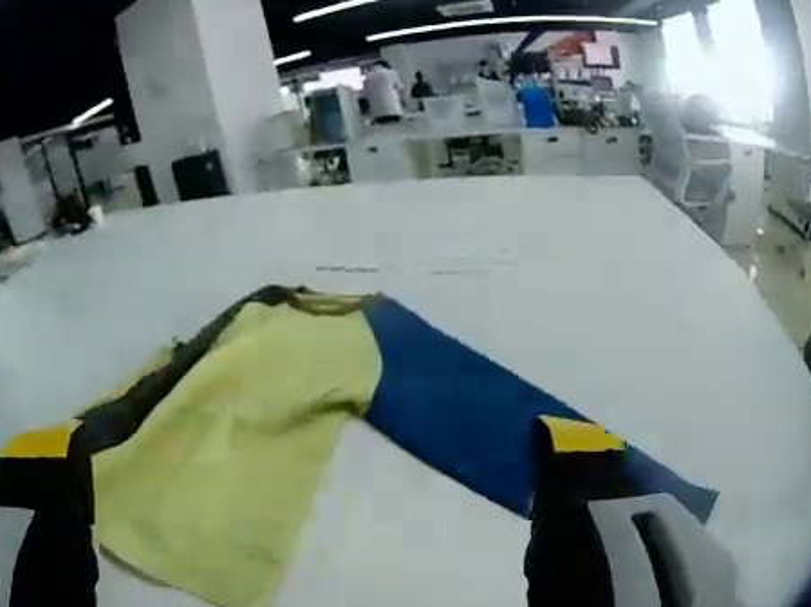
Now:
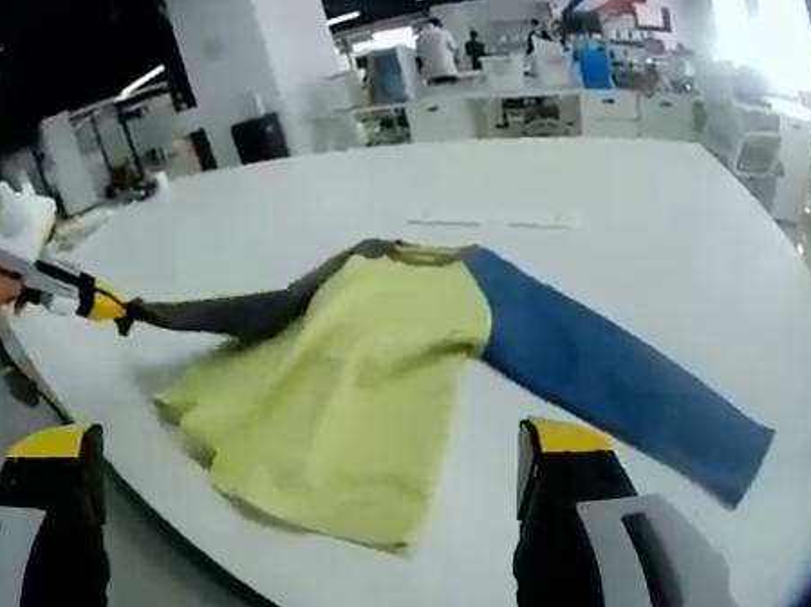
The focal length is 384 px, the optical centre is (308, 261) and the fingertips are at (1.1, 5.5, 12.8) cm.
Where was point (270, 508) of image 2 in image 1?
[134, 562]
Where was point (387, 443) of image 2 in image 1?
[250, 506]
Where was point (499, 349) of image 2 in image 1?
[385, 408]
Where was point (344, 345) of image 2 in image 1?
[221, 400]
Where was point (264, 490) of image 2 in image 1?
[129, 544]
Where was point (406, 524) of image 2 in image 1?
[259, 590]
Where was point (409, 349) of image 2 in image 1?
[287, 406]
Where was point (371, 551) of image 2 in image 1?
out of view
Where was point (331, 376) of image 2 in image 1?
[204, 432]
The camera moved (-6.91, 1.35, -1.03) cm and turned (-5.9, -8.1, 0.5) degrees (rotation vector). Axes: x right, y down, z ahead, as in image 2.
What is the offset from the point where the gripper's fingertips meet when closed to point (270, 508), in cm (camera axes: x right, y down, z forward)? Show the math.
Same point in image 1: (134, 562)
Lens distortion: too large to triangulate
Depth ≈ 24.4 cm
Right of the camera ≈ -2.9 cm
Down from the camera ≈ 18.6 cm
Offset = (right, down, depth) − fingertips = (-2.9, 18.6, 24.4) − (1.1, 5.5, 12.8) = (-4.0, 13.1, 11.6) cm
Between the fingers? no
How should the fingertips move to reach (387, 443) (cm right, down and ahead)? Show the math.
Same point in image 1: (250, 506)
Lens distortion: too large to triangulate
Depth ≈ 27.9 cm
Right of the camera ≈ 6.4 cm
Down from the camera ≈ 14.7 cm
Offset = (right, down, depth) − fingertips = (6.4, 14.7, 27.9) − (1.1, 5.5, 12.8) = (5.3, 9.2, 15.1) cm
Between the fingers? no
